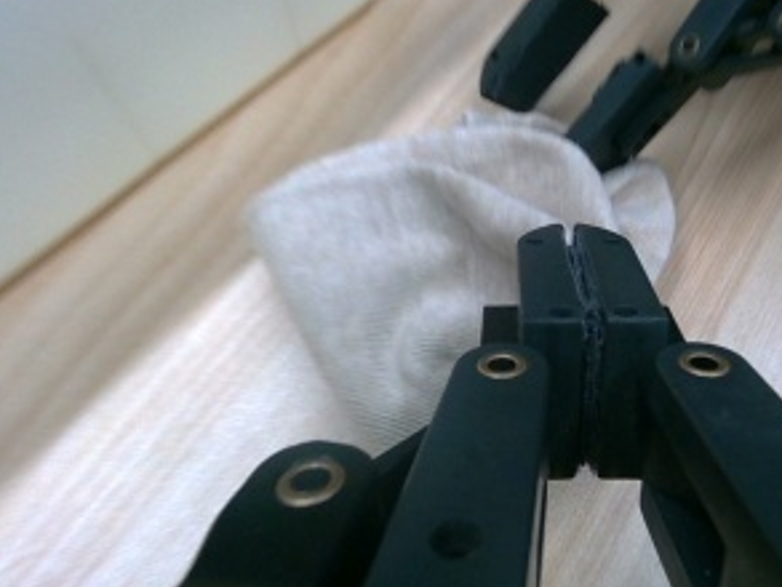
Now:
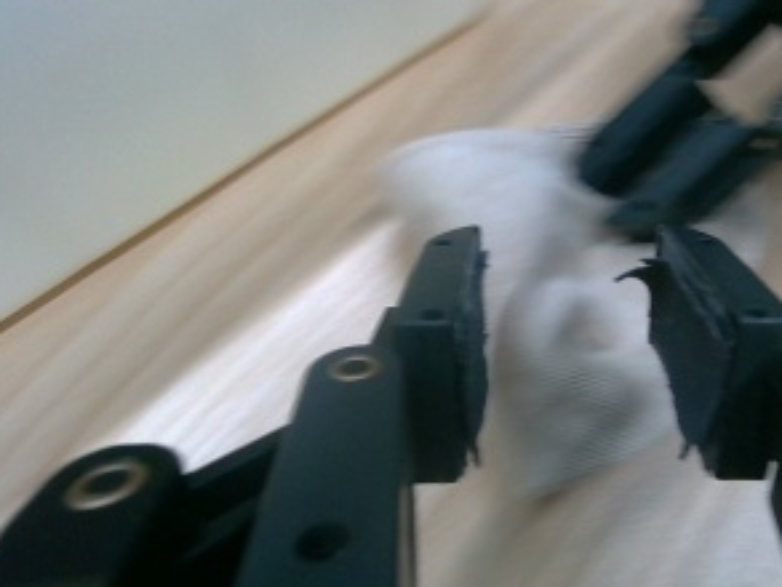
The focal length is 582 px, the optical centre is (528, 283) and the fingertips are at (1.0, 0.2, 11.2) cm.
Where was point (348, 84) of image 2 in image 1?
[234, 88]
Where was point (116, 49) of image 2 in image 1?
out of view
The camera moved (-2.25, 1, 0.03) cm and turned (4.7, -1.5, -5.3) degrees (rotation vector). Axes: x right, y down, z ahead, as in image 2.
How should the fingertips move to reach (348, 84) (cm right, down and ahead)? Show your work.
Match in image 1: (234, 88)
Lens distortion: small
Without the rotation = (234, 88) rotated by (-4.7, 1.5, 5.3) degrees = (276, 117)
Parallax in x = 276 - 348 = -72 px
Pixels from centre = 276 - 528 = -252 px
Depth = (focal length * move right - pixels from centre * move ahead) / parallax = (582 * (-2.25) - (-252) * 0.03) / (-72) = (-1309.5 - (-7.56)) / (-72) = -1301.94 / (-72) = 18.1 cm
Right of the camera = (x - centre x) * depth / focal length = (348 - 528) * 18.1 / 582 = -5.6 cm
Down from the camera = (y - centre y) * depth / focal length = (84 - 283) * 18.1 / 582 = -6.2 cm
From the fingertips = (right, down, depth) - fingertips = (-5.6, -6.2, 18.1) - (1.0, 0.2, 11.2) = (-6.6, -6.4, 6.9) cm
Between the fingers? no
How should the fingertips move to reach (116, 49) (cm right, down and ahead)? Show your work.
Match in image 1: out of view, so can't triangulate
Depth by eye ≈ 11.8 cm
Right of the camera ≈ -8.5 cm
Down from the camera ≈ -4.8 cm
From the fingertips = (right, down, depth) - fingertips = (-8.5, -4.8, 11.8) - (1.0, 0.2, 11.2) = (-9.5, -5.0, 0.6) cm
Between the fingers? no
